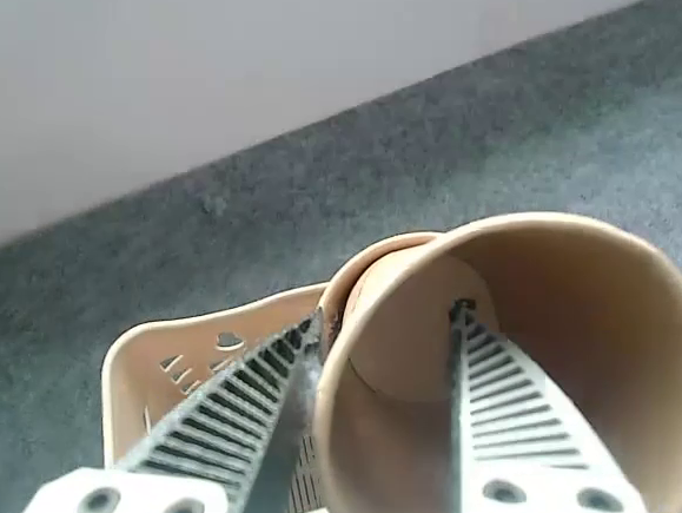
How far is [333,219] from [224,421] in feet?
1.027

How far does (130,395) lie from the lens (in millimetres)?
192

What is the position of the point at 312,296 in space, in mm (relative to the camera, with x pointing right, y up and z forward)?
(-11, -15, 197)

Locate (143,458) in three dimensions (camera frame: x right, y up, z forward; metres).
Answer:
(-0.031, -0.032, 0.085)

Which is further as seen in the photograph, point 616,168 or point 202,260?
point 616,168

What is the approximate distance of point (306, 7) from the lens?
365 mm

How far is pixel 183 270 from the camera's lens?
383 mm

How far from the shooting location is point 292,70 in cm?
40.2

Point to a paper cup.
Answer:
[550, 355]

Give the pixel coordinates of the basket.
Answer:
(120,372)

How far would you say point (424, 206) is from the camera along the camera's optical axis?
41.0cm

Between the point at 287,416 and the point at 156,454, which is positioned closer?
the point at 156,454

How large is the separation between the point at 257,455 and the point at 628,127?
46.5 centimetres

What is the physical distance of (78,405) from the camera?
1.100 ft

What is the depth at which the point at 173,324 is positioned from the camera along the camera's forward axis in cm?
19.1

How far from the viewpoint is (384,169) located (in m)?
0.429

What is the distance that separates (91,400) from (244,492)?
297mm

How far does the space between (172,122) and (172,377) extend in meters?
0.232

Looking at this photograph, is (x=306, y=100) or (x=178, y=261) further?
(x=306, y=100)
